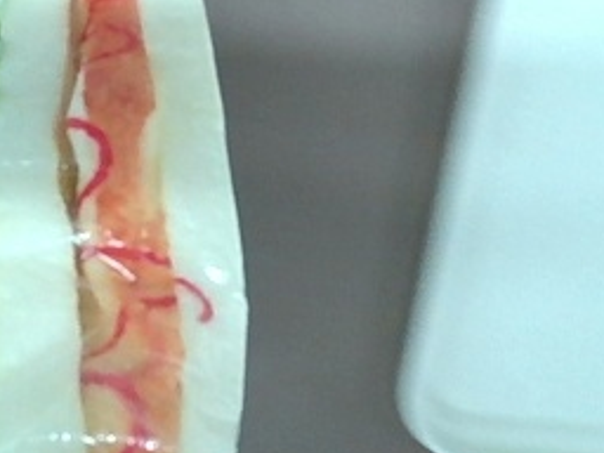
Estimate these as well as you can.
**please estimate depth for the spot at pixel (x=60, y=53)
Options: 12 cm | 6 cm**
12 cm

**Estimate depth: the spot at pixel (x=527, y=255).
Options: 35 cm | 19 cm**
35 cm

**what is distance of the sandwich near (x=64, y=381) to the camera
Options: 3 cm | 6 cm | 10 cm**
10 cm

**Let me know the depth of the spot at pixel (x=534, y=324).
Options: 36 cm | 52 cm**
36 cm

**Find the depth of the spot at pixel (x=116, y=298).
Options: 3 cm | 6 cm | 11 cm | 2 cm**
11 cm

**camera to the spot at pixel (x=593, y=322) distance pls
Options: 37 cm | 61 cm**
37 cm

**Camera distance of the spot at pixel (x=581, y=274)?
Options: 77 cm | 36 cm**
36 cm

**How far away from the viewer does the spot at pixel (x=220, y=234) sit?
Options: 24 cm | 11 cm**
11 cm

